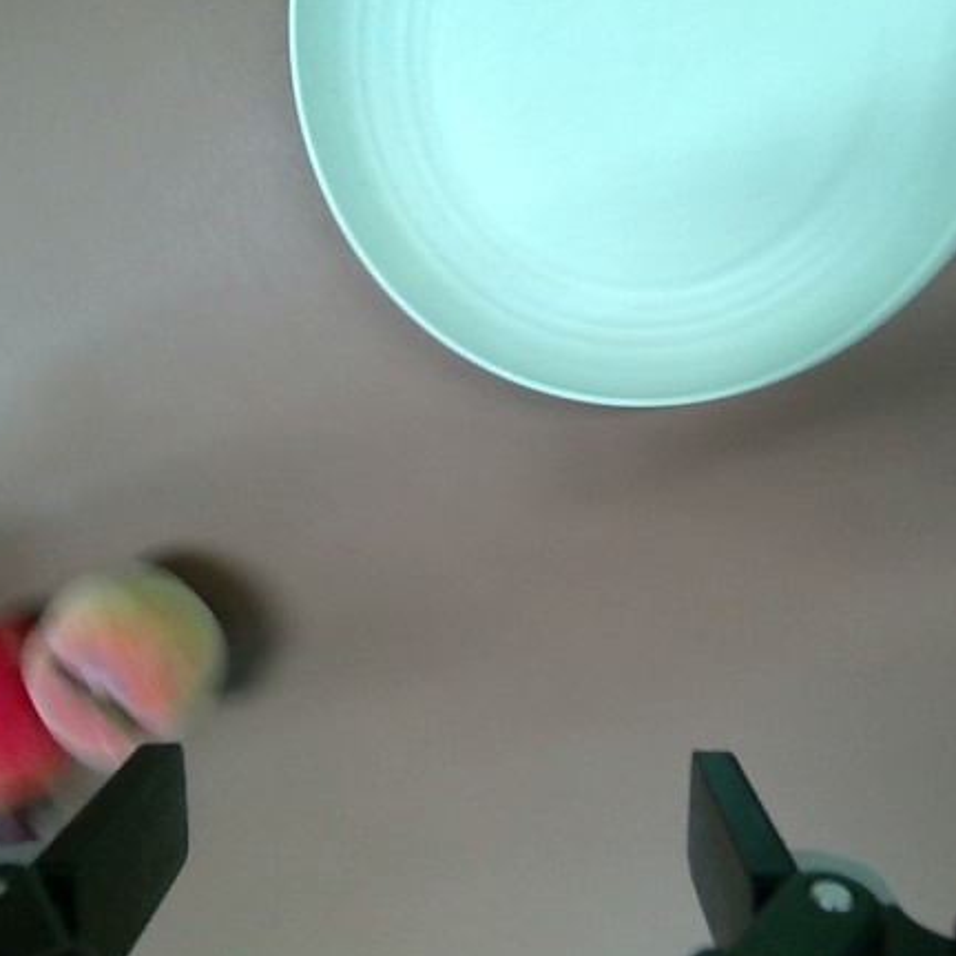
Prompt: Relative to the gripper's current aim, how far over and up or down is the green plate at 651,162? I need it in cm. Use signs: + is left and down.
Response: -6.3, -14.3

